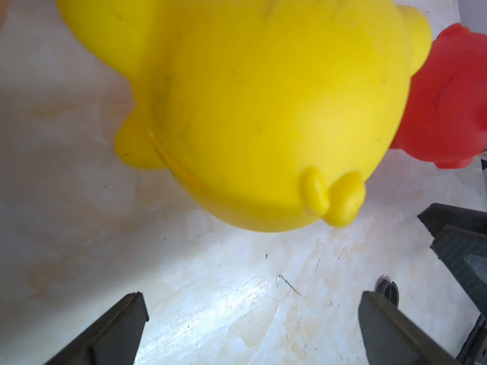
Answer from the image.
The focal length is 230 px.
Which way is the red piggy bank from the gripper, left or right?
right
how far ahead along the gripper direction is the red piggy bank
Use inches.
5.4
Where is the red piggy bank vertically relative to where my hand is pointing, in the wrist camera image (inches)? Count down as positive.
-1.9
